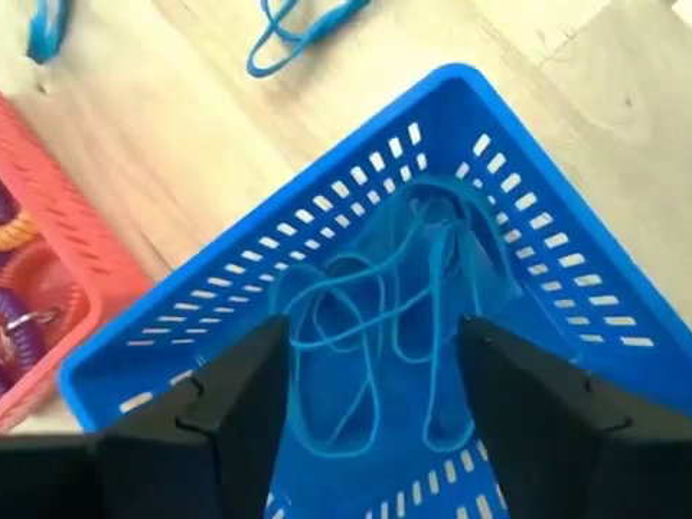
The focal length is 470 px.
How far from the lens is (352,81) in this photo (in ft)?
0.595

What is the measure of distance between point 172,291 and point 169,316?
1.9 cm

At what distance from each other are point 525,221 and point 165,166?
14.2cm

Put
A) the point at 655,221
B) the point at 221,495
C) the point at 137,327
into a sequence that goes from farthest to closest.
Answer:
the point at 655,221 > the point at 137,327 > the point at 221,495

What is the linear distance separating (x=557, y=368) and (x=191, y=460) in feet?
0.194

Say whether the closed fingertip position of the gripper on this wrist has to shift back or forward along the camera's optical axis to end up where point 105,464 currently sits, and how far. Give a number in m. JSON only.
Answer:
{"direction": "back", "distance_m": 0.075}

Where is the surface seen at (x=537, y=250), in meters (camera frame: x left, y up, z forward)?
(-0.061, 0.003, 0.152)

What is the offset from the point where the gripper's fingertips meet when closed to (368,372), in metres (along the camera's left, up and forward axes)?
(0.000, -0.024, 0.063)

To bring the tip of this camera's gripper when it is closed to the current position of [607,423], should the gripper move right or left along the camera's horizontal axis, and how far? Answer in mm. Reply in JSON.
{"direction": "right", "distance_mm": 26}

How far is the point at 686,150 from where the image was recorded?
0.531 ft

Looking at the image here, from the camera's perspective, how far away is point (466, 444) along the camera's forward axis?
164 mm

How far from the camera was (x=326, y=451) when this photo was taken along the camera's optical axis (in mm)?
171

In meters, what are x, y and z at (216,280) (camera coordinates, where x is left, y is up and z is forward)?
(0.041, -0.007, 0.149)

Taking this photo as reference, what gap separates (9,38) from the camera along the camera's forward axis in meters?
0.208

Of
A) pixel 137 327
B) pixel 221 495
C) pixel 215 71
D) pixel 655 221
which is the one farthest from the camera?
pixel 215 71

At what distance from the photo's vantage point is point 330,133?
18.2 centimetres

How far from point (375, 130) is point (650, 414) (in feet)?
0.289

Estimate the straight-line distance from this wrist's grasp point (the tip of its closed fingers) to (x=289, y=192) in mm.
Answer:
46

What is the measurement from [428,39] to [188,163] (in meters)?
0.107

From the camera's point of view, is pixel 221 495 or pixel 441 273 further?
pixel 441 273

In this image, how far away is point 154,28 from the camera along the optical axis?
19.6 cm

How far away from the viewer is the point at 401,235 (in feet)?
0.575

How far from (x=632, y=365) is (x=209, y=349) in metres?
0.147

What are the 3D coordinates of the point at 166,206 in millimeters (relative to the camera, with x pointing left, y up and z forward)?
(75, 22, 192)

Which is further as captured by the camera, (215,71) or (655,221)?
(215,71)

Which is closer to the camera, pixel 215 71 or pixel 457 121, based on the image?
pixel 457 121

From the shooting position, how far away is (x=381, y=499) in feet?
0.553
